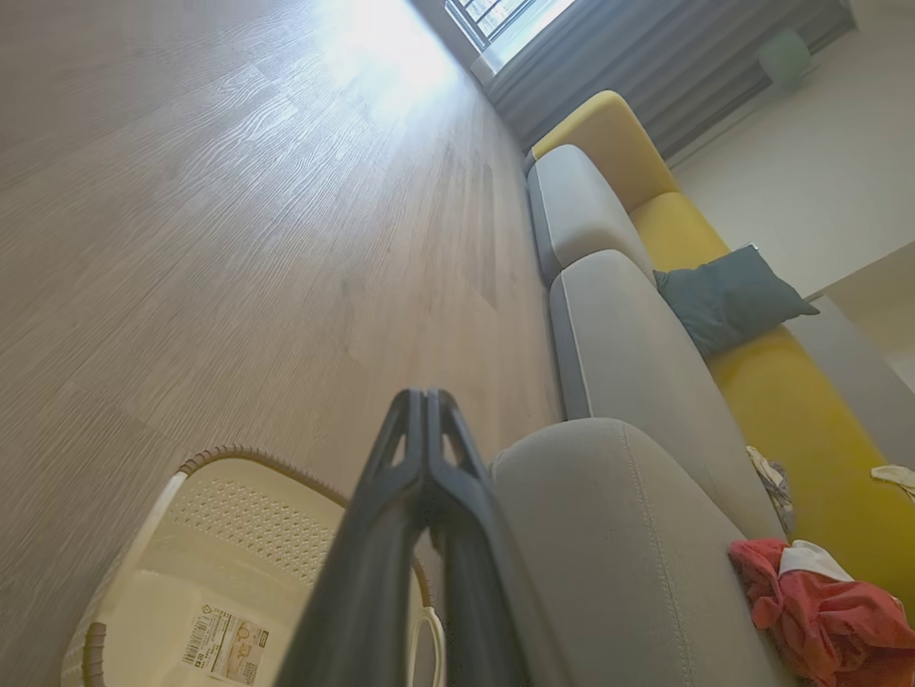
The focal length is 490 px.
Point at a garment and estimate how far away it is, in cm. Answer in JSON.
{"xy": [832, 619], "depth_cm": 51.4}
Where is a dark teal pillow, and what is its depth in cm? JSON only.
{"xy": [731, 300], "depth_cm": 180.1}
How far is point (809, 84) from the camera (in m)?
2.887
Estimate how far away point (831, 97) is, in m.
2.693
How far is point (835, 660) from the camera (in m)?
0.514
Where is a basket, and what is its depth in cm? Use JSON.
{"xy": [185, 629], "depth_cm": 45.6}
